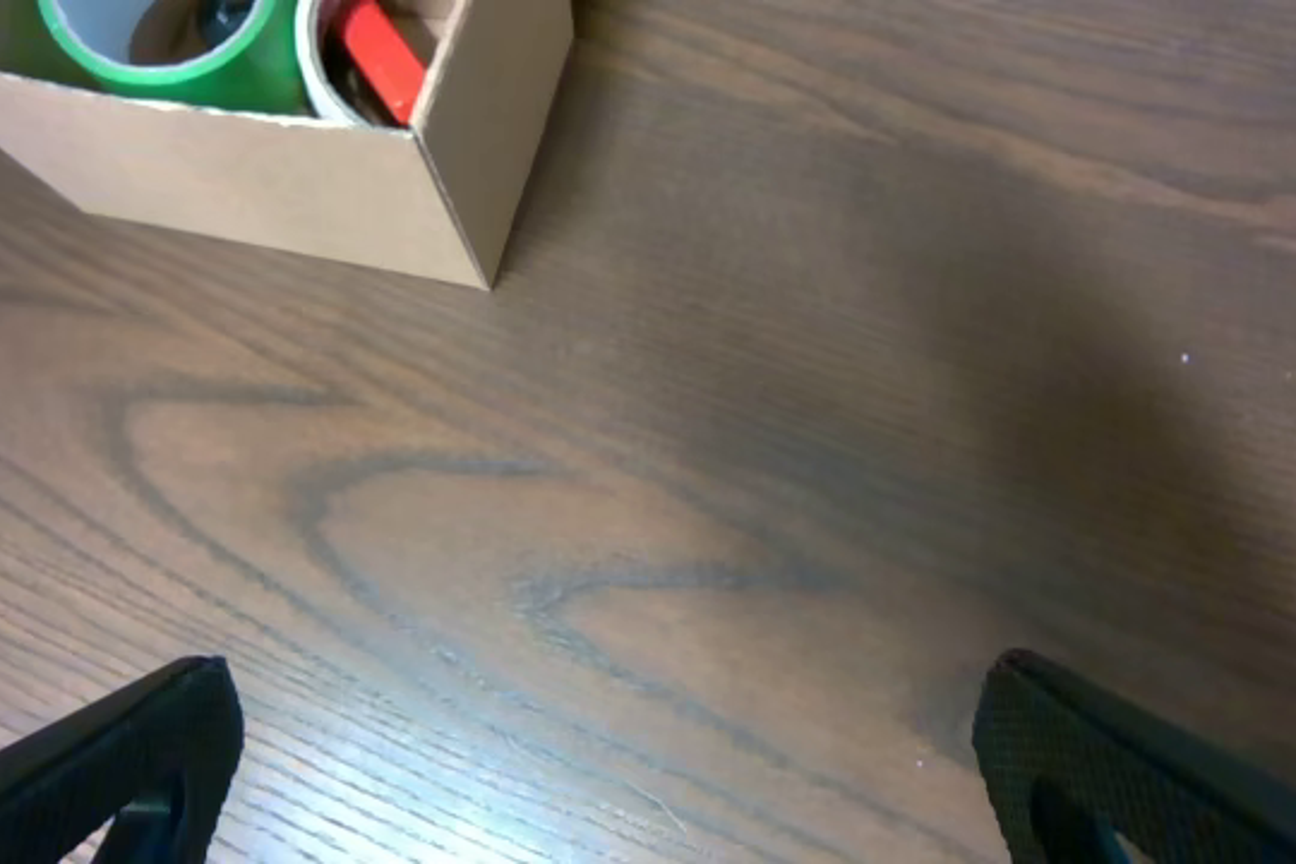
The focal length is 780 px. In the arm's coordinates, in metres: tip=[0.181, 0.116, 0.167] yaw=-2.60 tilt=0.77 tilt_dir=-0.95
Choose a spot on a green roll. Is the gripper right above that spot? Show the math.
Green roll: pixel (116, 34)
Spot straight below the gripper: (643, 704)
Gap right in the picture ≈ -0.198 m
Gap up in the picture ≈ 0.239 m
Picture right, in the arm's axes = (cos(yaw), sin(yaw)) = (cos(-2.60), sin(-2.60)) = (-0.857, -0.516)
Picture up, in the arm's axes = (-sin(yaw), cos(yaw)) = (0.516, -0.857)
Move = gap right × picture right + gap up × picture up = -0.198 × (-0.857, -0.516) + 0.239 × (0.516, -0.857) = (0.293, -0.103) m
Target = tip + move = (0.181, 0.116) + (0.293, -0.103) = (0.474, 0.013) m
Length of the move = √(0.293² + (-0.103)²) = 0.311 m
Lined up (within 0.02 m)? 0.311 ≥ 0.02, so no
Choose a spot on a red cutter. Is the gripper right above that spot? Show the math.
Red cutter: pixel (382, 56)
Spot straight below the gripper: (643, 704)
Gap right in the picture ≈ -0.100 m
Gap up in the picture ≈ 0.241 m
Picture right, in the arm's axes = (cos(yaw), sin(yaw)) = (cos(-2.60), sin(-2.60)) = (-0.857, -0.516)
Picture up, in the arm's axes = (-sin(yaw), cos(yaw)) = (0.516, -0.857)
Move = gap right × picture right + gap up × picture up = -0.100 × (-0.857, -0.516) + 0.241 × (0.516, -0.857) = (0.210, -0.155) m
Target = tip + move = (0.181, 0.116) + (0.210, -0.155) = (0.391, -0.039) m
Length of the move = √(0.210² + (-0.155)²) = 0.261 m
Lined up (within 0.02 m)? 0.261 ≥ 0.02, so no
